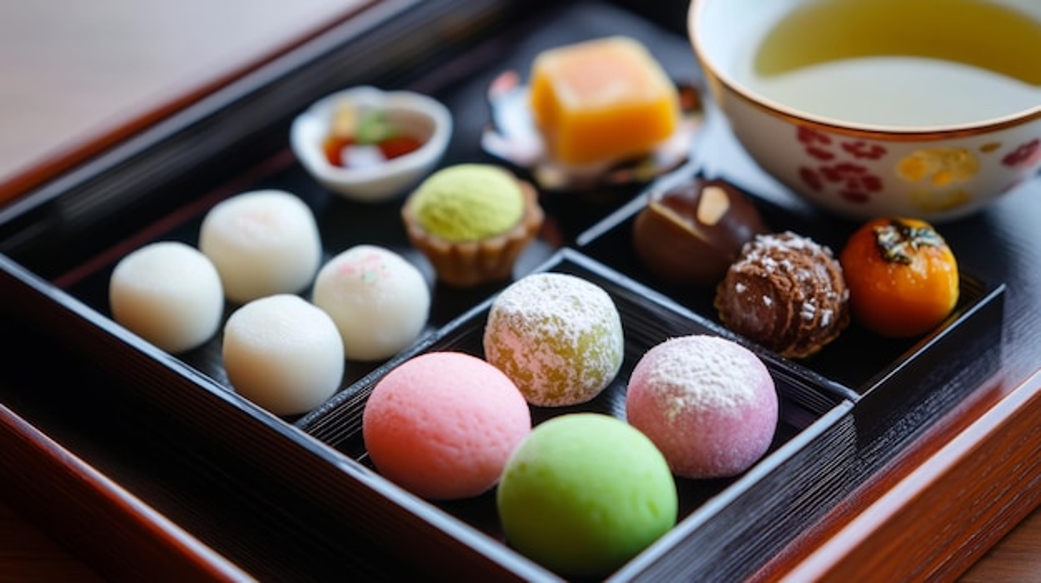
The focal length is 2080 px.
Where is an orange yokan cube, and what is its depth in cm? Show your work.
Position in the image: (602, 100)
Opposite edges: (531, 97), (679, 105)
Apparent span = √((679 − 531)² + (105 − 97)²) = 148 px
Real span ≈ 4.7 cm
Distance = focal length × real span ÷ apparent span = 2080 × 4.7 ÷ 148 = 66.1 cm
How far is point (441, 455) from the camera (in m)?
0.52
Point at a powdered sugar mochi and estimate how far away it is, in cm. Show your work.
Position in the image: (704, 406)
Opposite edges: (637, 362), (769, 447)
Apparent span = √((769 − 637)² + (447 − 362)²) = 157 px
Real span ≈ 4.0 cm
Distance = focal length × real span ÷ apparent span = 2080 × 4.0 ÷ 157 = 53.0 cm
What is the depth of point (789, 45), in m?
0.64
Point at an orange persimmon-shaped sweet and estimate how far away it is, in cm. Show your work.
Position in the image: (900, 276)
Opposite edges: (868, 221), (928, 329)
Apparent span = √((928 − 868)² + (329 − 221)²) = 124 px
Real span ≈ 3.4 cm
Distance = focal length × real span ÷ apparent span = 2080 × 3.4 ÷ 124 = 57.0 cm
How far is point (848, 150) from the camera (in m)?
0.58
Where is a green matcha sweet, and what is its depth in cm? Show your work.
Position in the image: (473, 221)
Opposite edges: (406, 230), (542, 215)
Apparent span = √((542 − 406)² + (230 − 215)²) = 137 px
Real span ≈ 4.1 cm
Distance = focal length × real span ÷ apparent span = 2080 × 4.1 ÷ 137 = 62.2 cm
